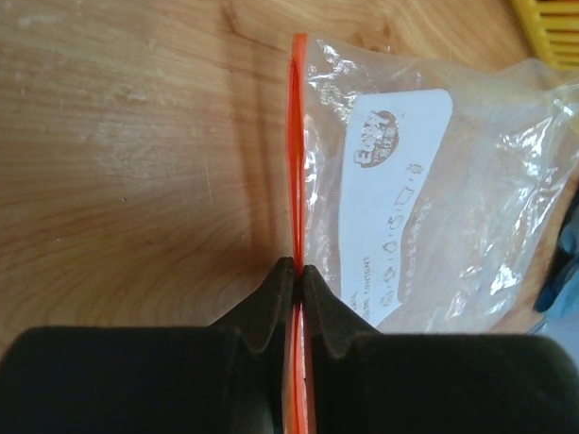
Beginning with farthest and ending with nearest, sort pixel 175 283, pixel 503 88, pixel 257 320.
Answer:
1. pixel 503 88
2. pixel 175 283
3. pixel 257 320

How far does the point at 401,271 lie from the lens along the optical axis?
0.22 metres

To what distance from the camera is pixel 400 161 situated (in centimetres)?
17.2

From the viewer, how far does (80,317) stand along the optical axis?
104mm

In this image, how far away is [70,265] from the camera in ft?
0.32

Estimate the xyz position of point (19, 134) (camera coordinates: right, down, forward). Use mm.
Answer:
(-61, -19, 84)

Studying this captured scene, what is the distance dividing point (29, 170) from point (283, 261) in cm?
8.4

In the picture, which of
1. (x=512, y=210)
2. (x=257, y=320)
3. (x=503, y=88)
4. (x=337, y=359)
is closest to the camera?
(x=337, y=359)

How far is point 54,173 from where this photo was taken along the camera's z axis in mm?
90

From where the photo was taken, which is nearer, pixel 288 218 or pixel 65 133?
pixel 65 133

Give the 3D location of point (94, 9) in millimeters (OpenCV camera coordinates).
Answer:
(-45, -48, 87)

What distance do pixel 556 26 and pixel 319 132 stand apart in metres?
0.18

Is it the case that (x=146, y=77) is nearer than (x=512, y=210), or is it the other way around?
(x=146, y=77)

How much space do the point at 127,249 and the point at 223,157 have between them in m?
0.04

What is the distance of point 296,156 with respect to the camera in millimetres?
131

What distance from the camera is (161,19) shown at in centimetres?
9.7

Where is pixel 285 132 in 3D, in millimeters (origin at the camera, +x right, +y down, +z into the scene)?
(-1, -30, 134)

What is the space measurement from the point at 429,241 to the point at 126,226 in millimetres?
193

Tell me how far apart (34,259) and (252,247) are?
2.70 inches

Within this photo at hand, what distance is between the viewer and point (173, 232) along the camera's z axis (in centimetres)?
11.6

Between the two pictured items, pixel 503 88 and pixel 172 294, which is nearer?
pixel 172 294

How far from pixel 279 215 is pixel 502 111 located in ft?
0.65

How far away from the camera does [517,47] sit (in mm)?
249
